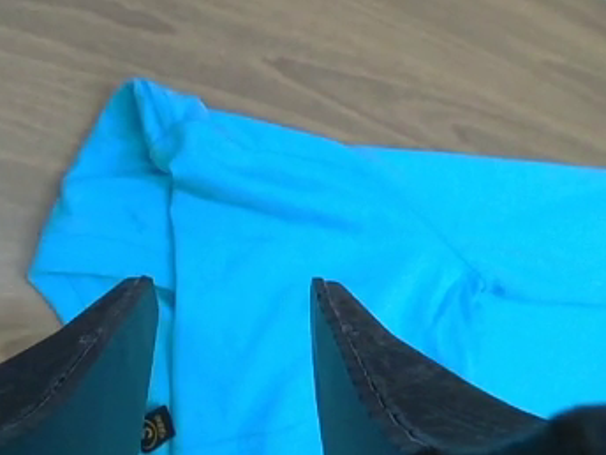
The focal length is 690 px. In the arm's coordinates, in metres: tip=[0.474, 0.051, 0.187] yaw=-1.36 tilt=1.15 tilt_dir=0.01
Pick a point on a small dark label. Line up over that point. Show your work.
Small dark label: at (161, 418)
Spot straight below the gripper: (87, 333)
Gap right in the picture ≈ 0.032 m
Gap up in the picture ≈ -0.037 m
Picture right, in the arm's axes = (cos(yaw), sin(yaw)) = (cos(-1.36), sin(-1.36)) = (0.209, -0.978)
Picture up, in the arm's axes = (-sin(yaw), cos(yaw)) = (0.978, 0.209)
Move = gap right × picture right + gap up × picture up = 0.032 × (0.209, -0.978) + (-0.037) × (0.978, 0.209) = (-0.029, -0.039) m
New position = tip + move = (0.474, 0.051) + (-0.029, -0.039) = (0.445, 0.012) m
Distance to move = √((-0.029)² + (-0.039)²) = 0.049 m
Lined up to begin with (within 0.02 m)? 0.049 ≥ 0.02, so no
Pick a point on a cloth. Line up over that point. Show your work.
Cloth: at (561, 286)
Spot straight below the gripper: (87, 333)
Gap right in the picture ≈ 0.279 m
Gap up in the picture ≈ 0.031 m
Picture right, in the arm's axes = (cos(yaw), sin(yaw)) = (cos(-1.36), sin(-1.36)) = (0.209, -0.978)
Picture up, in the arm's axes = (-sin(yaw), cos(yaw)) = (0.978, 0.209)
Move = gap right × picture right + gap up × picture up = 0.279 × (0.209, -0.978) + 0.031 × (0.978, 0.209) = (0.089, -0.266) m
New position = tip + move = (0.474, 0.051) + (0.089, -0.266) = (0.563, -0.215) m
Distance to move = √(0.089² + (-0.266)²) = 0.280 m
Lined up to begin with (within 0.02 m)? 0.280 ≥ 0.02, so no
